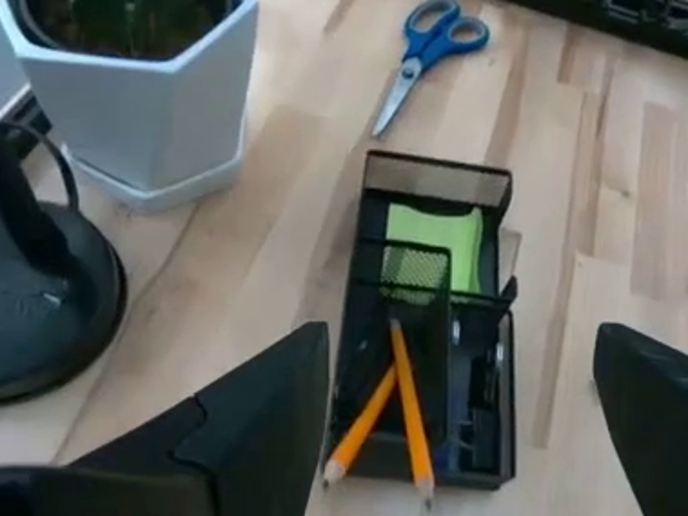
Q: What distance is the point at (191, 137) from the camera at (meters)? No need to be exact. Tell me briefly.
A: From the lens, the point at (191, 137) is about 0.38 meters away.
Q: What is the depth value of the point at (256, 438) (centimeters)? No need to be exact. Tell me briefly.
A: The point at (256, 438) appears at a camera distance of 7 centimeters.
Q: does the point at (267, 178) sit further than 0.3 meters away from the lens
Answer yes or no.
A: Yes.
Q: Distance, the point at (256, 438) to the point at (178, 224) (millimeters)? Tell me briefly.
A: The distance from the point at (256, 438) to the point at (178, 224) is 369 millimeters.
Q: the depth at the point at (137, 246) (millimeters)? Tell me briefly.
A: The estimated depth of the point at (137, 246) from the camera is 411 millimeters.
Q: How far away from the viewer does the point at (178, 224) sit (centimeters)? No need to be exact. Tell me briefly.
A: The distance from the camera to the point at (178, 224) is 42 centimeters.
